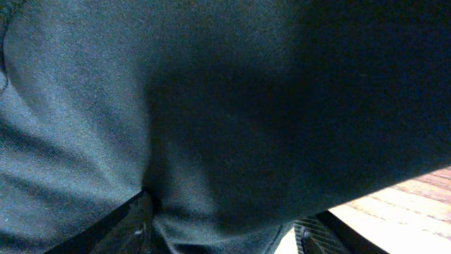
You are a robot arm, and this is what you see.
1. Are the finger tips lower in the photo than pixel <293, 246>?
no
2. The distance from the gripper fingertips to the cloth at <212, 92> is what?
~49 millimetres
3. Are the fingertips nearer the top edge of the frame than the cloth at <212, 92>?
no
